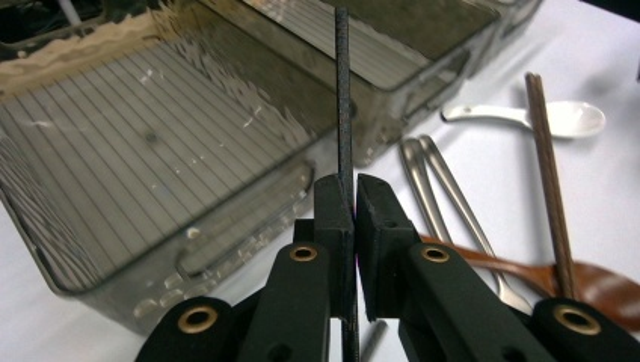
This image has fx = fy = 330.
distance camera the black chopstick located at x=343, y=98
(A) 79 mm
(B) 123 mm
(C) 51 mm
(B) 123 mm
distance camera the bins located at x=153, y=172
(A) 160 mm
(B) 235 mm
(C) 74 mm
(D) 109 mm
(B) 235 mm
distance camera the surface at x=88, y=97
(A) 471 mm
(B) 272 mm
(B) 272 mm
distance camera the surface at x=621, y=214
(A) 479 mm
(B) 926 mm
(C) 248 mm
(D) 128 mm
(C) 248 mm
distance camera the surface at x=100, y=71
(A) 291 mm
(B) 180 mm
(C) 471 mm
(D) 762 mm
(A) 291 mm
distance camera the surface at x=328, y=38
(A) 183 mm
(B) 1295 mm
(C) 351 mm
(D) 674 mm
(C) 351 mm
